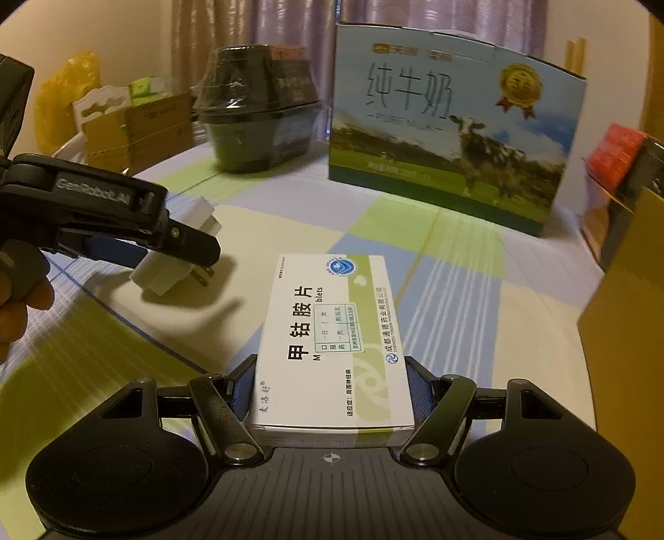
[INFO] farther target (pixel (264, 428), pixel (217, 117)): Pixel (217, 117)
[INFO] camera depth of pixel (371, 85): 27.7 cm
[INFO] deeper of pixel (267, 253) and pixel (350, 95): Pixel (350, 95)
[INFO] pixel (481, 249) observed depth: 27.0 cm
[INFO] pixel (410, 148) depth (from camera): 30.6 cm
